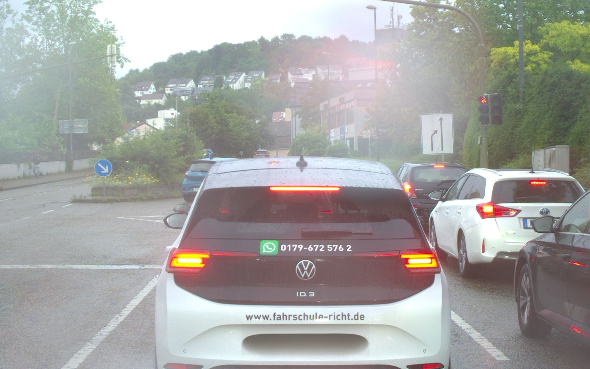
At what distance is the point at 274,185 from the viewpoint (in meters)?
5.80

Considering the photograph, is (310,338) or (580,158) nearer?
(310,338)

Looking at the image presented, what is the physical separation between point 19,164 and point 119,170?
1146 inches

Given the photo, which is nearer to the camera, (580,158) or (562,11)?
(580,158)

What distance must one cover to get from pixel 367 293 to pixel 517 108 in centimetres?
2817

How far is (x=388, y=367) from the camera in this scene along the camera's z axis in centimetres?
578

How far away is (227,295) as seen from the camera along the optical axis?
588cm

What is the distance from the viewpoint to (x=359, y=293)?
5882 mm

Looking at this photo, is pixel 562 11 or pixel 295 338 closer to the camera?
pixel 295 338

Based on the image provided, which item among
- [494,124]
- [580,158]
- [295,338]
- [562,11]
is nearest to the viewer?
[295,338]

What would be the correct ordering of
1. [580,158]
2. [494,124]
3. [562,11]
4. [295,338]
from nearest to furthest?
[295,338] < [580,158] < [494,124] < [562,11]

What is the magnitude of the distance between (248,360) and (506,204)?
796 centimetres

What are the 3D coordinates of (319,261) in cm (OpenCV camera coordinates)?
(14, 44, 573)

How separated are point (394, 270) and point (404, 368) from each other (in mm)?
531

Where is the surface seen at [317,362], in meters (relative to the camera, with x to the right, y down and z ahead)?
(0.13, 0.97, 5.71)

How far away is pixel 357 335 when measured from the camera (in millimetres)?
5735

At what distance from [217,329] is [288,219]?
0.71 m

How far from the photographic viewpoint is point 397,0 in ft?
96.4

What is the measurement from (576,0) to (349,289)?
4949 cm

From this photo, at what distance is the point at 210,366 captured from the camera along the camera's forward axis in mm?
5764

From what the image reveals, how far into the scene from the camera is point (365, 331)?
5.71 m

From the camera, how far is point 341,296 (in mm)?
5749

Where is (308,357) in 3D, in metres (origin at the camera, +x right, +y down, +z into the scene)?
(0.09, 0.95, 5.71)
